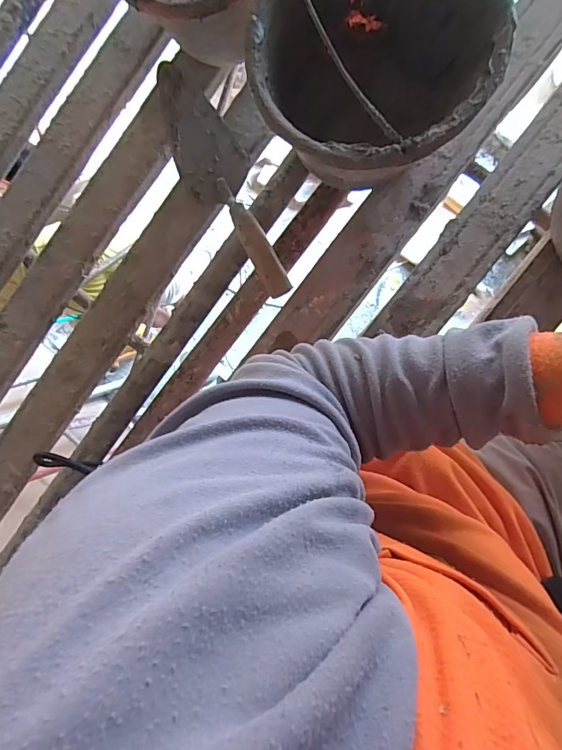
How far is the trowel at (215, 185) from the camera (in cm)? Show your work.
Edges: (157, 85), (291, 287)
Real size ≈ 31.6 cm
Size in the image = √((291 − 157)² + (287 − 85)²) = 242 px
Focal length ≈ 430 px
Distance from the camera = focal length × real size ÷ size in the image = 430 × 31.6 ÷ 242 = 56.1 cm
